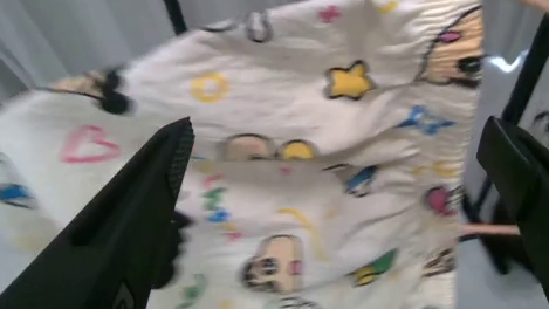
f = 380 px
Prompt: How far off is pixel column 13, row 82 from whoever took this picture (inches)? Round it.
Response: roughly 59 inches

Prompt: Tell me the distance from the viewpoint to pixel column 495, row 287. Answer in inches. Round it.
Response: roughly 44 inches

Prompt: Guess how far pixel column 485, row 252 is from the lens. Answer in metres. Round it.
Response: roughly 1.19 metres

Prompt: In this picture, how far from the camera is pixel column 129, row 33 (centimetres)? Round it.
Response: roughly 141 centimetres

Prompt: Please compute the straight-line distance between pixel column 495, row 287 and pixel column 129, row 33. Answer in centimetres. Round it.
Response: roughly 149 centimetres

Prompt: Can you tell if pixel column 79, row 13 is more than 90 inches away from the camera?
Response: no

